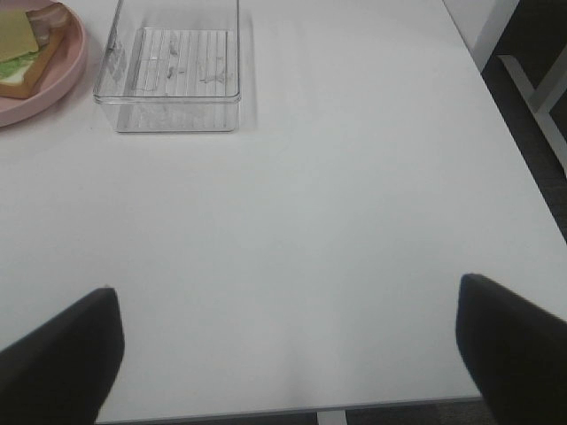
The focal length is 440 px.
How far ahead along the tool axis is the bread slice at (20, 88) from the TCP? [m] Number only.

0.352

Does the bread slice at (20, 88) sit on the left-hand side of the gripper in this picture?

Yep.

